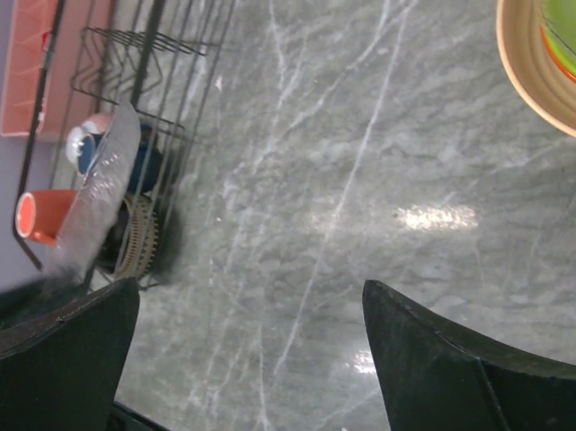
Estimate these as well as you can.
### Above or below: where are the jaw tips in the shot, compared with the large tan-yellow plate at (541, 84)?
In the shot, the jaw tips are below the large tan-yellow plate at (541, 84).

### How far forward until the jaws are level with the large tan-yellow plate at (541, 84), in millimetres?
136 millimeters in the pointing direction.

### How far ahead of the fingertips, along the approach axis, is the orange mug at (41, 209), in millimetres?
The orange mug at (41, 209): 252 millimeters.

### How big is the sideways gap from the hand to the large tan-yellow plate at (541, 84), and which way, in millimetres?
168 millimeters to the right to line up with the large tan-yellow plate at (541, 84).

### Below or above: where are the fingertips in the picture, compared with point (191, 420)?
In the picture, the fingertips are above point (191, 420).

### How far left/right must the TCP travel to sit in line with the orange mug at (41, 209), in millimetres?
268 millimeters to the left or so.

